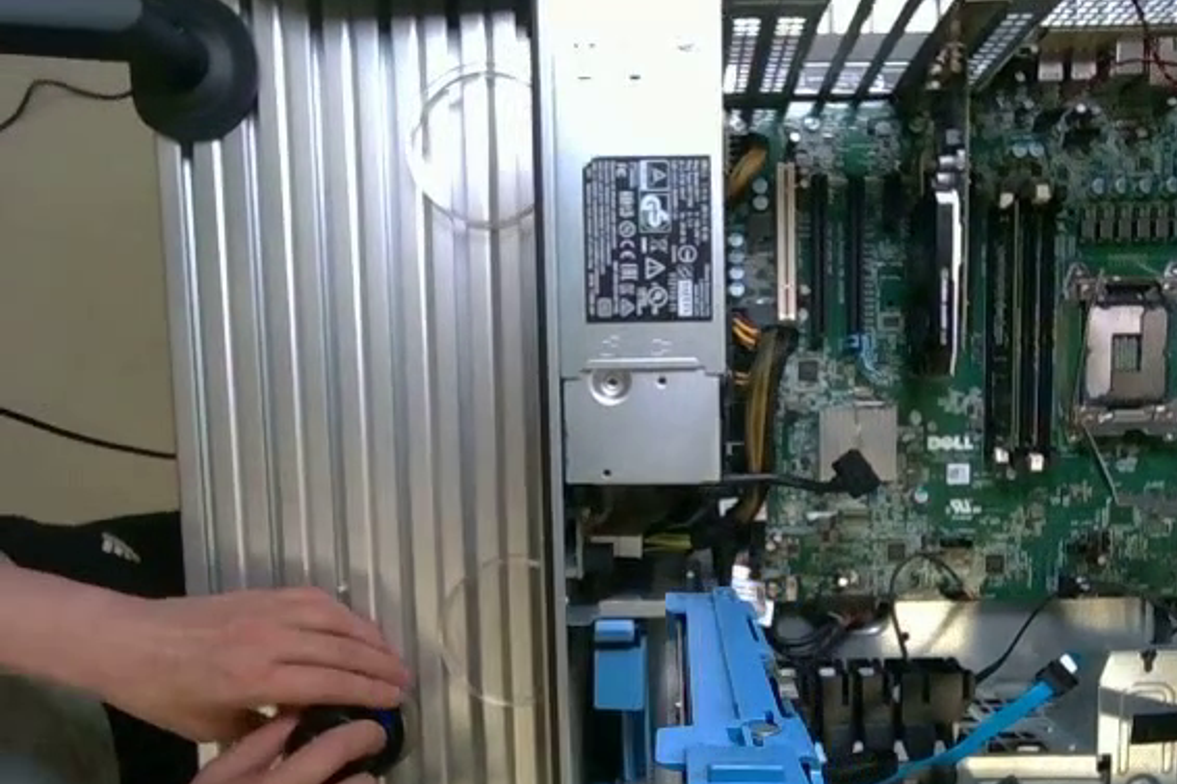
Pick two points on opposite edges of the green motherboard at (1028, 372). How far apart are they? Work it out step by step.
Physical span ≈ 30.0 cm
Edge pixels: (1020, 68), (1035, 598)
Span in the image = sqrt((1035 - 1020)^2 + (598 - 68)^2) = 530 px
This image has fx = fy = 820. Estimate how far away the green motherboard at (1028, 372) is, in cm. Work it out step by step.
Distance = focal length * physical span / span in the image = 820 * 30.0 / 530 = 46.4 cm
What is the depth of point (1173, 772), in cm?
41.0
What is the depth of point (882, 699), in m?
0.418
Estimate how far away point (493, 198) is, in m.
0.486
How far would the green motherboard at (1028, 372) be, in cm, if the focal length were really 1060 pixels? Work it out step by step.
Distance = focal length * physical span / span in the image = 1060 * 30.0 / 530 = 60.0 cm
